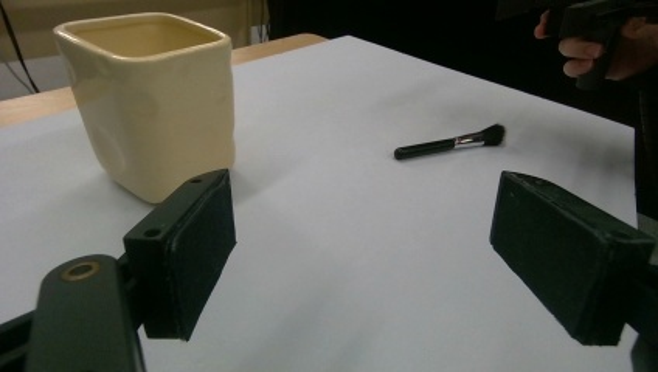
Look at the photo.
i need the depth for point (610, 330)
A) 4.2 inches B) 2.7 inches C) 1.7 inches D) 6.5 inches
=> B) 2.7 inches
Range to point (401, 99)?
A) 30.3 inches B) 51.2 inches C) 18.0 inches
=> C) 18.0 inches
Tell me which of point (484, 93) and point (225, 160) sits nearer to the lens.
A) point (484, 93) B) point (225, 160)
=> B) point (225, 160)
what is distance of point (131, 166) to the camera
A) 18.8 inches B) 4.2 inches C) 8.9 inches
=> C) 8.9 inches
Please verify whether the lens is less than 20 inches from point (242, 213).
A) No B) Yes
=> B) Yes
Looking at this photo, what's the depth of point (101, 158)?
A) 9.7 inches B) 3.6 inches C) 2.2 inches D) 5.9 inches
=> A) 9.7 inches
